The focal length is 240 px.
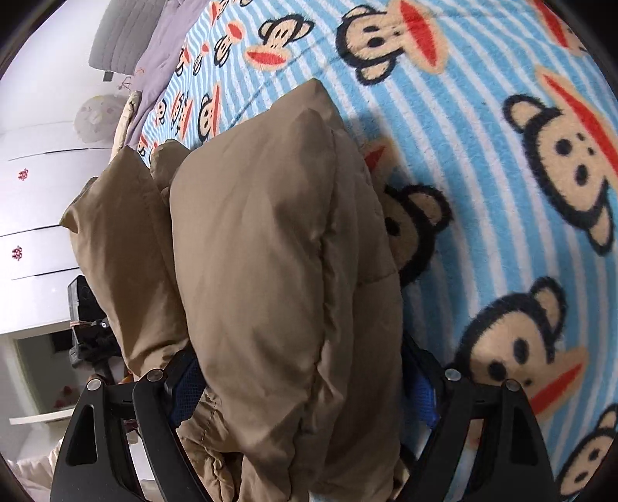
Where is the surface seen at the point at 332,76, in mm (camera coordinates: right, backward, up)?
(18, -109, 113)

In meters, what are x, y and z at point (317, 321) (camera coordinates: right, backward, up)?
(0.004, -0.064, -0.016)

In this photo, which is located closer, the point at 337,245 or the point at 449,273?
the point at 337,245

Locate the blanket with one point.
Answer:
(502,155)

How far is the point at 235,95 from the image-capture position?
174mm

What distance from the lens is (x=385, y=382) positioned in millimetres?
80

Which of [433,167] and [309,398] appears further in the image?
[433,167]

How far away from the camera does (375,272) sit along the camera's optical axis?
82 mm

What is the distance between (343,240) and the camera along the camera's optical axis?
2.65 inches

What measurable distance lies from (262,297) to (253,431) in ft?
0.151

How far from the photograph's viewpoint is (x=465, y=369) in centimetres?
8.4

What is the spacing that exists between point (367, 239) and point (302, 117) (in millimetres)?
46

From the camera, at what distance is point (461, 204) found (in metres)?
0.081

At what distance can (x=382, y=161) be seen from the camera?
10.2cm

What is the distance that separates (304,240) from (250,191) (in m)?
0.022

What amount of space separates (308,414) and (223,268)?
53 mm

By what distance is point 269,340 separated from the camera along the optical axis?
2.50 inches

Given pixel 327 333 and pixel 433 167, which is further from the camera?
pixel 433 167
